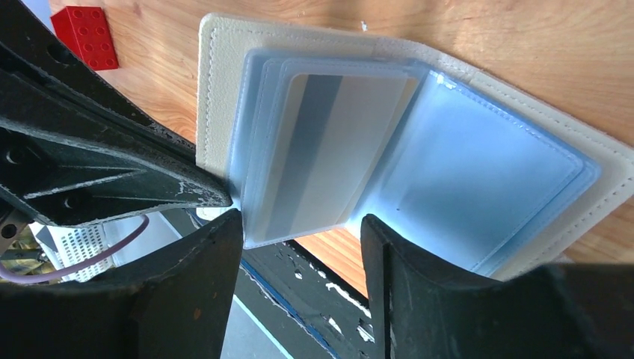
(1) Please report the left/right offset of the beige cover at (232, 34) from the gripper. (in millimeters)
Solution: Maybe 18 mm left.
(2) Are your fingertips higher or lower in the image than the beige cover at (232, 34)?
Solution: In the image, the fingertips appear lower than the beige cover at (232, 34).
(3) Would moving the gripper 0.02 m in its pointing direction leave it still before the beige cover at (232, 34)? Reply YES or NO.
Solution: NO
